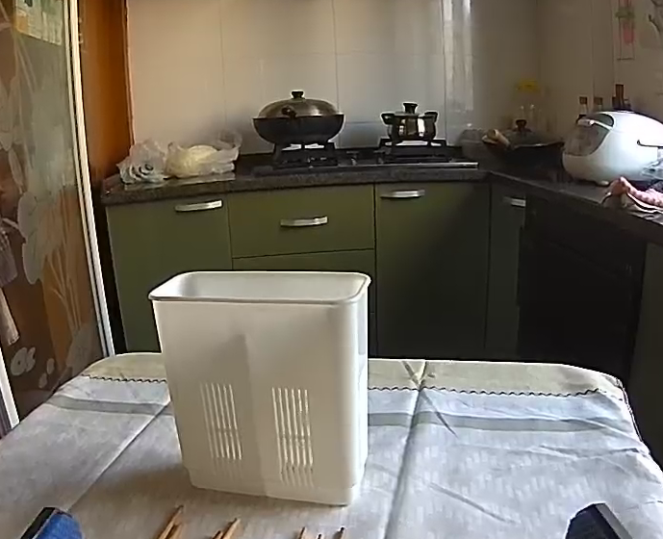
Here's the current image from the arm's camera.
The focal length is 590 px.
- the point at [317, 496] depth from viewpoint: 0.4 meters
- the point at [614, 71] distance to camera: 1.9 meters
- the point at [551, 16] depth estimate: 2.2 meters
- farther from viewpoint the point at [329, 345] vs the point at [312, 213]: the point at [312, 213]
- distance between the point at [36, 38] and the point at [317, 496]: 1.4 meters
